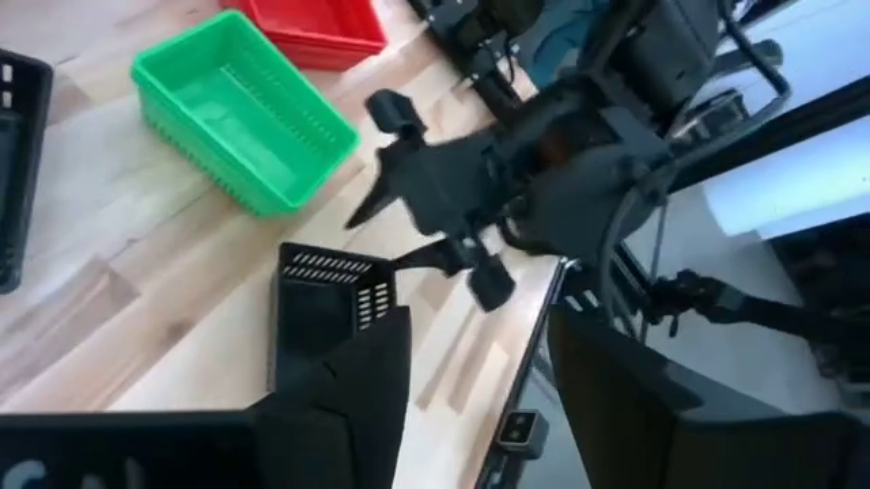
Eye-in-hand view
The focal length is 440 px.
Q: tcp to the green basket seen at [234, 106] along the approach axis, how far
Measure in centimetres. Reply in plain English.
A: The along-axis distance from the fingertips to the green basket seen at [234, 106] works out to 34.0 centimetres.
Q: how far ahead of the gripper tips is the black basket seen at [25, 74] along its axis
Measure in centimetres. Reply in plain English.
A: The remaining forward travel before the fingers are even with the black basket seen at [25, 74] is 20.9 centimetres.
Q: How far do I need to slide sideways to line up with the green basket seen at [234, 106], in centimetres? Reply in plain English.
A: The lateral move that lines the hand up with the green basket seen at [234, 106] is 20.6 centimetres left.
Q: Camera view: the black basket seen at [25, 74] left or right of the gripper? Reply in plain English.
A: To center on the black basket seen at [25, 74], the arm must translate left.
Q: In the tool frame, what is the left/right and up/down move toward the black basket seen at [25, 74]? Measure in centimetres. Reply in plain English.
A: The sideways and vertical offset from the gripper's axis to the black basket seen at [25, 74] is 28.1 centimetres left and 6.6 centimetres up.
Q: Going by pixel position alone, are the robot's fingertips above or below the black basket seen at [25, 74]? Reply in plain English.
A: In the picture, the robot's fingertips are below the black basket seen at [25, 74].
